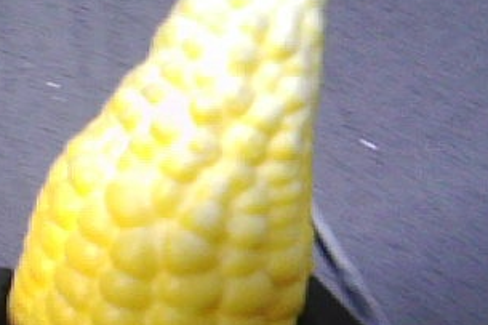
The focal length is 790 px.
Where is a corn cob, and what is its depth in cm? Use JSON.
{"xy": [154, 306], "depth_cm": 9.1}
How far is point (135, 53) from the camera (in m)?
0.52
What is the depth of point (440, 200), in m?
0.45
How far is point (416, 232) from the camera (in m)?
0.44
